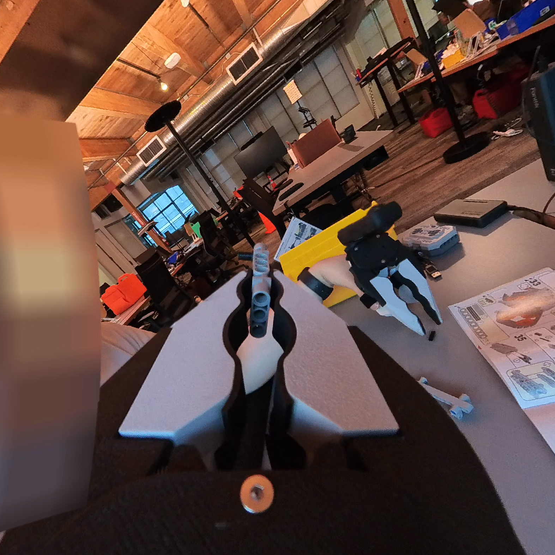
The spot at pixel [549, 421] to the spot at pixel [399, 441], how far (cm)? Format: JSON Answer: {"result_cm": 29.9}
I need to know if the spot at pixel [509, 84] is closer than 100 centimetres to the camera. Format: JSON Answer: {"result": false}
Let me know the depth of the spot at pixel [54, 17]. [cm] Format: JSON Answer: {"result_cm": 232.3}
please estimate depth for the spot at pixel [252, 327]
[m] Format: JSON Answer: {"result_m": 0.118}
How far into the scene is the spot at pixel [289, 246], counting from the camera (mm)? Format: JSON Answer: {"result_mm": 1787}
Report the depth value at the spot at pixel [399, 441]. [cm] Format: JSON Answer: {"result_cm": 6.1}
